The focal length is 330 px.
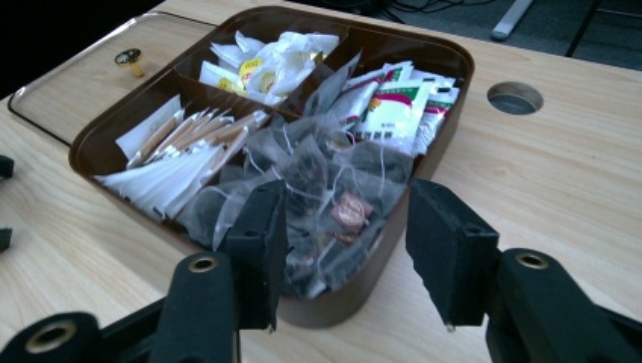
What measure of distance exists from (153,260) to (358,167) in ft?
0.58

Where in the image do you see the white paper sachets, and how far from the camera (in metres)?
(162, 177), 0.236 metres

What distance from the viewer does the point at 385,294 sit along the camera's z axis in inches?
8.73

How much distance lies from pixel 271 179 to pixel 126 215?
6.16 inches

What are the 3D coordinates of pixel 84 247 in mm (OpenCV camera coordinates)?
(-198, 55, 273)

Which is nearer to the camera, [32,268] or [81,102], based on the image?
[32,268]

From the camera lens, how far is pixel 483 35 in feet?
4.82

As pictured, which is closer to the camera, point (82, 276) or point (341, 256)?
point (341, 256)

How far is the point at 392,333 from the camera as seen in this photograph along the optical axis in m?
0.21

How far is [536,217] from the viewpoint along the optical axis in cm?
24.2

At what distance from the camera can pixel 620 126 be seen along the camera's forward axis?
11.16 inches

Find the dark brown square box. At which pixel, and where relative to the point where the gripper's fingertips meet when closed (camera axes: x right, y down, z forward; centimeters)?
(445, 58), offset (10.1, -11.4, 17.4)

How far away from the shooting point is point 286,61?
0.31 metres

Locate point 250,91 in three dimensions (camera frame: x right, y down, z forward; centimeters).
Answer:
(-6.2, -8.0, 29.3)

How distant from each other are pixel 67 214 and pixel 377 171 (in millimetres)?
281

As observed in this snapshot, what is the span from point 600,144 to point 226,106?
32.4 centimetres

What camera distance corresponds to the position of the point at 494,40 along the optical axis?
143.7cm

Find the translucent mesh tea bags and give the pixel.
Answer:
[318,182]

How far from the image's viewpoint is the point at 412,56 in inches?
12.01

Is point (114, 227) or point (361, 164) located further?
point (114, 227)

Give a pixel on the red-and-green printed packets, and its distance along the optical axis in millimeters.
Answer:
(394, 103), 263 millimeters
